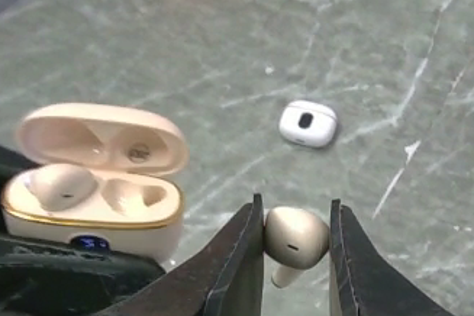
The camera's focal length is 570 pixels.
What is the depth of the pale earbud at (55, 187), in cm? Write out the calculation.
Physical span ~ 1.6 cm
Edges: (37, 197), (88, 171)
Span in the image = sqrt((88 - 37)**2 + (197 - 171)**2) = 57 px
Distance from the camera = focal length * physical span / span in the image = 570 * 1.6 / 57 = 16.0 cm
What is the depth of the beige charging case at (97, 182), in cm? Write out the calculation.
Physical span ~ 4.5 cm
Edges: (85, 248), (112, 106)
Span in the image = sqrt((112 - 85)**2 + (248 - 106)**2) = 145 px
Distance from the camera = focal length * physical span / span in the image = 570 * 4.5 / 145 = 17.7 cm
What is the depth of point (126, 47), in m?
0.639
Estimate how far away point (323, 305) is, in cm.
46.5
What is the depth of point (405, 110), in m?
0.583
